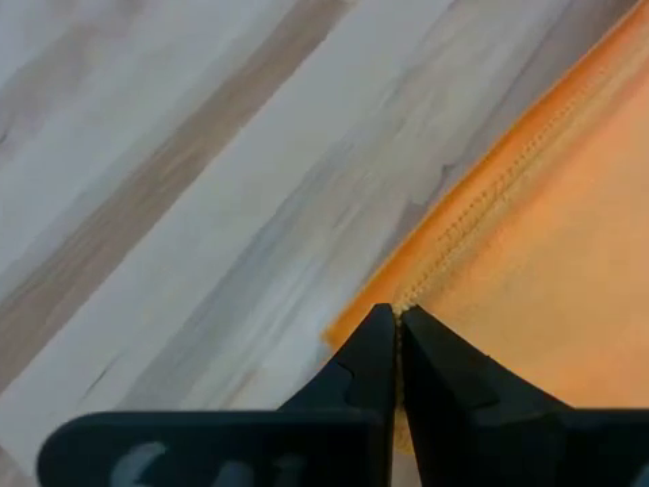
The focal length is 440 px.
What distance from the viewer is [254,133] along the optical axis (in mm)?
230

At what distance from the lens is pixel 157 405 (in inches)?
7.29

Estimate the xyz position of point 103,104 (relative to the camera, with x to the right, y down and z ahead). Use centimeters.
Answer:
(-12.1, -7.6, 24.8)

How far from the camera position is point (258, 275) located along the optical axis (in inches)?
7.94

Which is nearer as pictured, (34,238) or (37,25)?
(34,238)

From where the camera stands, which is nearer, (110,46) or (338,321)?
(338,321)

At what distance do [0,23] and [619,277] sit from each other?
374 mm

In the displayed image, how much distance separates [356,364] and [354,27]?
0.749 feet

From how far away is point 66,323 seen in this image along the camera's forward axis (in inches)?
8.01

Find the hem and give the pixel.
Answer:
(427, 275)

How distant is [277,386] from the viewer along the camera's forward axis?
183 millimetres

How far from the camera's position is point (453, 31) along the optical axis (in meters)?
0.24

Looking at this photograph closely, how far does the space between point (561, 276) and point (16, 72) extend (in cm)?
31.4

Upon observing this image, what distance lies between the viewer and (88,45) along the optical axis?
10.51 inches

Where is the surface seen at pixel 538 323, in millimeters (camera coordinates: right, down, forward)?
(90, 34, 178)

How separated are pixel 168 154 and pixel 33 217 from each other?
0.07 meters

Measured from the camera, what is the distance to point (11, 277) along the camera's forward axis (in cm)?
21.5

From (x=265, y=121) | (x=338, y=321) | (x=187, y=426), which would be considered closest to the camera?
(x=187, y=426)
